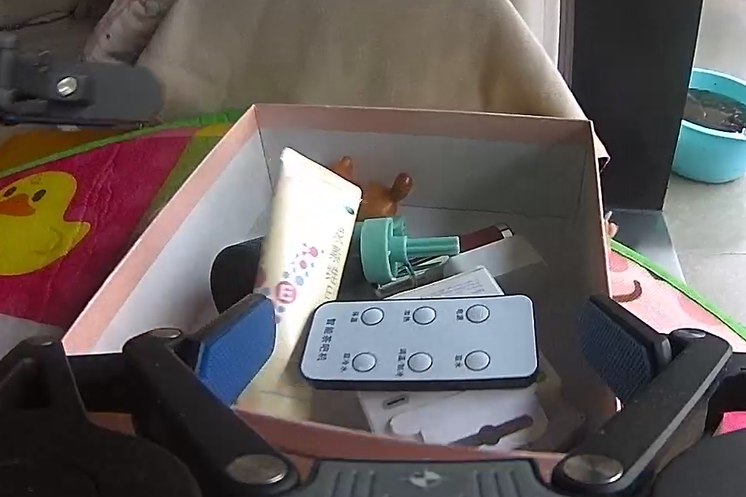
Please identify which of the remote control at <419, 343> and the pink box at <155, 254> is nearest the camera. the remote control
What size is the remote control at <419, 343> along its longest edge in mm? about 81 mm
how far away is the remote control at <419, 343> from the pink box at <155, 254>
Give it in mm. about 123 mm
